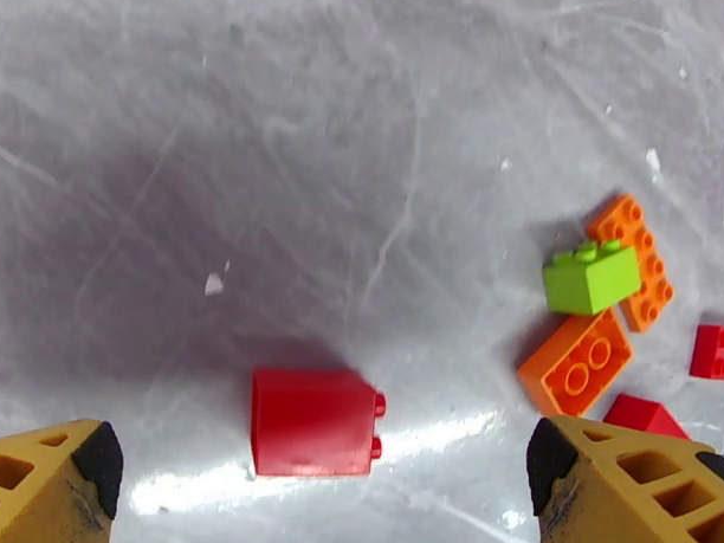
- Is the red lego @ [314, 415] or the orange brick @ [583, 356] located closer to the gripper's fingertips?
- the red lego
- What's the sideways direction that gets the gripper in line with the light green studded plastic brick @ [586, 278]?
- right
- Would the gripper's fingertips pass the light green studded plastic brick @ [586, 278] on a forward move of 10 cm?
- yes
